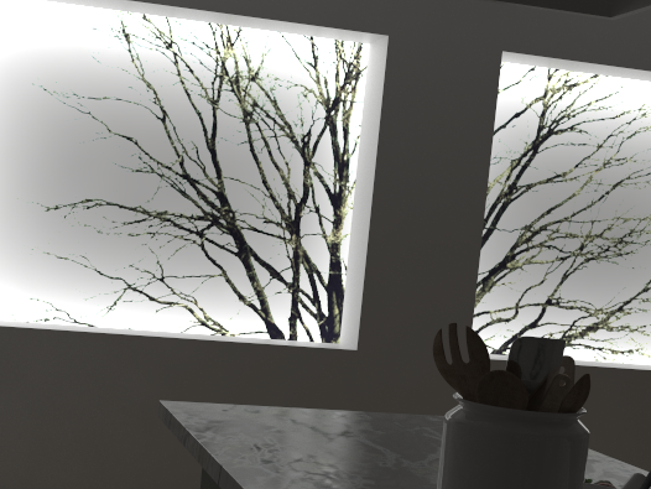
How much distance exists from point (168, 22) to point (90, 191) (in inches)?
30.4

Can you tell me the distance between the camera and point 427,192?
4539 mm

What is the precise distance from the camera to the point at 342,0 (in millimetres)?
4406

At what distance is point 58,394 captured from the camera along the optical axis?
4.11 m

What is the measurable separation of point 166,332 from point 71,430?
1.88 ft

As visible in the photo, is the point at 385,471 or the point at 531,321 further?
the point at 531,321

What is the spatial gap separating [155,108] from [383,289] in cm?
121

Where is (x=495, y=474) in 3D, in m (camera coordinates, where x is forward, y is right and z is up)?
(1.29, 0.20, -0.27)

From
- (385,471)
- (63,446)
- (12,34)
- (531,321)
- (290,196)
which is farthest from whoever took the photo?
(531,321)

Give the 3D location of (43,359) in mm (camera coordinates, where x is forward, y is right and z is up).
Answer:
(4086, -1070, -435)

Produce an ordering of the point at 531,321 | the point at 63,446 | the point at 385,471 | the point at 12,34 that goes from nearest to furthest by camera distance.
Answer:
the point at 385,471
the point at 63,446
the point at 12,34
the point at 531,321

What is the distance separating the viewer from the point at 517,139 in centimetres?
511

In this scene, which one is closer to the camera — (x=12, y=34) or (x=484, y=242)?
(x=12, y=34)

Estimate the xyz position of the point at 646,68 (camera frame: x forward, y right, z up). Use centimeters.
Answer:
(482, 134, 73)

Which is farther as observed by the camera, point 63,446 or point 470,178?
point 470,178

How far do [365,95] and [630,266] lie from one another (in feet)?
5.21

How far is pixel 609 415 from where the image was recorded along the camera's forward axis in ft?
15.8

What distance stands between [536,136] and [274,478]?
3.65 metres

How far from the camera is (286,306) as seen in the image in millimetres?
4798

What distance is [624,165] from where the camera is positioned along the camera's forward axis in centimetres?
527

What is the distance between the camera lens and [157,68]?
4.60 meters

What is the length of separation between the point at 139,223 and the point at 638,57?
2.20 metres

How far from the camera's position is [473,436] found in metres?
1.31
